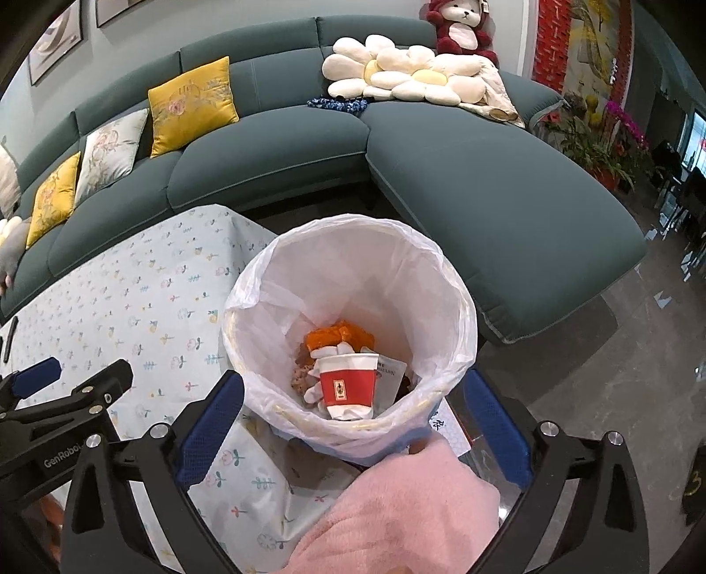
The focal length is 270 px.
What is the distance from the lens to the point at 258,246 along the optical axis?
47.3 centimetres

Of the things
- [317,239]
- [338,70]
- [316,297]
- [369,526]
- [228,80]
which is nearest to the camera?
[369,526]

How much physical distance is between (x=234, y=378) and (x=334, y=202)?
115.4 centimetres

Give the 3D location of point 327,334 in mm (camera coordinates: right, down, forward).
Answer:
(-44, 59, 438)

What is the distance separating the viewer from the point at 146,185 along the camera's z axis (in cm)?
69.9

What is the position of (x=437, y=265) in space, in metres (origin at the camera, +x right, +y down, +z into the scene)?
(0.092, -0.036, 0.297)

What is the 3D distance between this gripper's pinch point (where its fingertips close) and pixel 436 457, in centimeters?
13.2

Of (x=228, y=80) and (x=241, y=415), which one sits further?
(x=228, y=80)

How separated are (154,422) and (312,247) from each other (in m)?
0.29

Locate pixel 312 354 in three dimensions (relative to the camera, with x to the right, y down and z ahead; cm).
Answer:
(-6.5, 8.8, 41.5)

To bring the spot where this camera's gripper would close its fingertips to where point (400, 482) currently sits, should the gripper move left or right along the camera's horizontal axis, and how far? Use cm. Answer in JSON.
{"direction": "right", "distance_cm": 3.2}

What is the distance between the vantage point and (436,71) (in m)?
0.92

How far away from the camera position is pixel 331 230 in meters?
0.34

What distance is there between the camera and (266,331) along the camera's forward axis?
0.32m

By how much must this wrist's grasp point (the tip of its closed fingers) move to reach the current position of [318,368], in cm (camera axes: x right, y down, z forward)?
(-5.4, 6.7, 25.9)

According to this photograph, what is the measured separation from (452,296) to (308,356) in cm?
25.1

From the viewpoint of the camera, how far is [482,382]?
0.10 metres

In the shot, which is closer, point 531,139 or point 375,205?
point 531,139

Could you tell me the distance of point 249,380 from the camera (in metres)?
0.21

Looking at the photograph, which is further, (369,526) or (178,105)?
(178,105)

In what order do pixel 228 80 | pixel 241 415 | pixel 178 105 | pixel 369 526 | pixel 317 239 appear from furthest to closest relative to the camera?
pixel 228 80 → pixel 178 105 → pixel 317 239 → pixel 241 415 → pixel 369 526

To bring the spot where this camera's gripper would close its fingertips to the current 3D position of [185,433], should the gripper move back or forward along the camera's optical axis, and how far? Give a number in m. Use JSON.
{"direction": "back", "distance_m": 0.062}

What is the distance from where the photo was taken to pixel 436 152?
0.62 meters

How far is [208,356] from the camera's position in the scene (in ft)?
0.86

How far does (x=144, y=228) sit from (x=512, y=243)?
105.5 centimetres

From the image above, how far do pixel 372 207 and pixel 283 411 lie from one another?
3.451ft

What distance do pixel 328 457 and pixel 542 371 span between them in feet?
2.38
